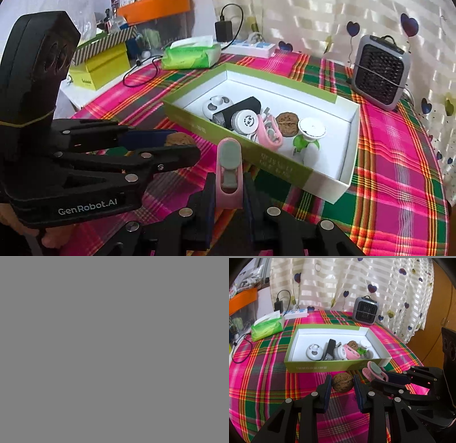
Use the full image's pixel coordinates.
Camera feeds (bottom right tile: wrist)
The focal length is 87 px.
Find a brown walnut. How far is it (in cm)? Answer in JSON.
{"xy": [342, 384], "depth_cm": 10.5}
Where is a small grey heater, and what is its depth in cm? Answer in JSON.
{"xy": [366, 311], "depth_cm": 35.9}
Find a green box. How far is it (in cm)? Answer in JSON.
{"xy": [319, 367], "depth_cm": 15.9}
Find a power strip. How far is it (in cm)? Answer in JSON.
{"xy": [295, 312], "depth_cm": 33.3}
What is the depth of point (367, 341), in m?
0.226
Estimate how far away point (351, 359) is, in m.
0.198
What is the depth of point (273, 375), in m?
0.138
